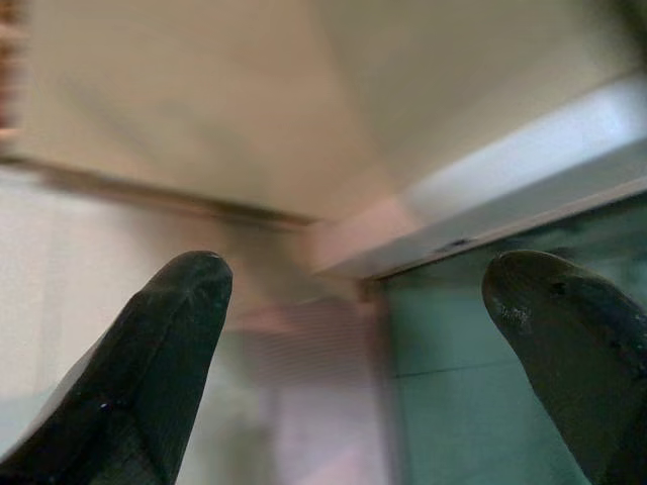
Query: Where along the depth axis is the point at (589, 116), counting from the camera?
Result: 18.1 inches
Query: Say which is nearer to the lens: the point at (550, 365) or the point at (374, 335).
Result: the point at (550, 365)
Query: Does the camera see the point at (500, 269) at a greater distance than the point at (9, 357)? True or false?
Result: false
Query: Along the optical axis, what's the offset from the point at (57, 235) to the point at (360, 463)?
Result: 7.9 inches
Query: Using depth, how far is the point at (500, 269) from the point at (374, 335)?
Result: 32.4 inches
Query: How much is the distance from the point at (57, 235) to the point at (360, 463)?
Result: 27.1 inches
Query: How far do you reckon the point at (550, 365) is from the point at (9, 357)?
Result: 26.5 inches
